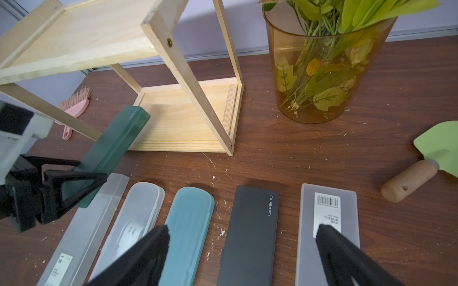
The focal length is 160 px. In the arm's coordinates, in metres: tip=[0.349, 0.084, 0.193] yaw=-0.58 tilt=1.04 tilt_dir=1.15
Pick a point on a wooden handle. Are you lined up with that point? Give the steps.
Wooden handle: pixel (399, 187)
Going straight down, the gripper lands at: (264, 244)
Gap right in the image ≈ 0.179 m
Gap up in the image ≈ 0.059 m
Image right, in the arm's axes = (cos(yaw), sin(yaw)) = (cos(-0.58), sin(-0.58)) = (0.836, -0.548)
Image up, in the arm's axes = (-sin(yaw), cos(yaw)) = (0.548, 0.836)
Move = gap right × image right + gap up × image up = 0.179 × (0.836, -0.548) + 0.059 × (0.548, 0.836) = (0.182, -0.049) m
Goal = tip + move = (0.349, 0.084) + (0.182, -0.049) = (0.531, 0.035) m
Length of the move = √(0.182² + (-0.049)²) = 0.188 m
Lined up (within 0.02 m)? 0.188 ≥ 0.02, so no
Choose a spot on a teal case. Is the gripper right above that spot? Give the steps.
Teal case: pixel (193, 205)
Going straight down, the gripper lands at: (264, 244)
Gap right in the image ≈ -0.120 m
Gap up in the image ≈ 0.056 m
Image right, in the arm's axes = (cos(yaw), sin(yaw)) = (cos(-0.58), sin(-0.58)) = (0.836, -0.548)
Image up, in the arm's axes = (-sin(yaw), cos(yaw)) = (0.548, 0.836)
Move = gap right × image right + gap up × image up = -0.120 × (0.836, -0.548) + 0.056 × (0.548, 0.836) = (-0.070, 0.113) m
Goal = tip + move = (0.349, 0.084) + (-0.070, 0.113) = (0.279, 0.197) m
Length of the move = √((-0.070)² + 0.113²) = 0.133 m
Lined up (within 0.02 m)? 0.133 ≥ 0.02, so no
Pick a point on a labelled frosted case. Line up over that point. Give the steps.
Labelled frosted case: pixel (139, 212)
Going straight down, the gripper lands at: (264, 244)
Gap right in the image ≈ -0.236 m
Gap up in the image ≈ 0.048 m
Image right, in the arm's axes = (cos(yaw), sin(yaw)) = (cos(-0.58), sin(-0.58)) = (0.836, -0.548)
Image up, in the arm's axes = (-sin(yaw), cos(yaw)) = (0.548, 0.836)
Move = gap right × image right + gap up × image up = -0.236 × (0.836, -0.548) + 0.048 × (0.548, 0.836) = (-0.171, 0.169) m
Goal = tip + move = (0.349, 0.084) + (-0.171, 0.169) = (0.178, 0.253) m
Length of the move = √((-0.171)² + 0.169²) = 0.240 m
Lined up to begin with (within 0.02 m)? 0.240 ≥ 0.02, so no
